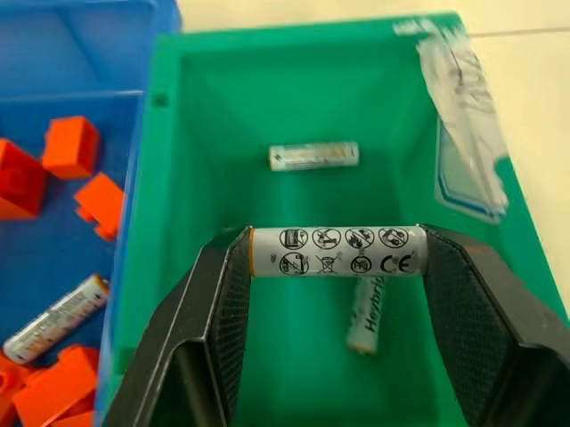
Query: closer one? point [71, 175] / the green bin at [159, 196]
Result: The green bin at [159, 196]
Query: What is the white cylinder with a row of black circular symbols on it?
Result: It is a battery.
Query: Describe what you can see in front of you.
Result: Your dark gripper is holding a white battery above a green bin that has two more batteries lying in it. To the left is a blue bin with orange-red blocks and another battery, and a crumpled clear and white plastic wrapper hangs on the right side of the green bin.
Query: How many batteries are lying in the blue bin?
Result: There is one battery in the blue bin.
Query: What is the direct line distance between the green bin at [159, 196] and point [279, 251]? A rough figure will do. Spell it out.
Result: Five centimetres
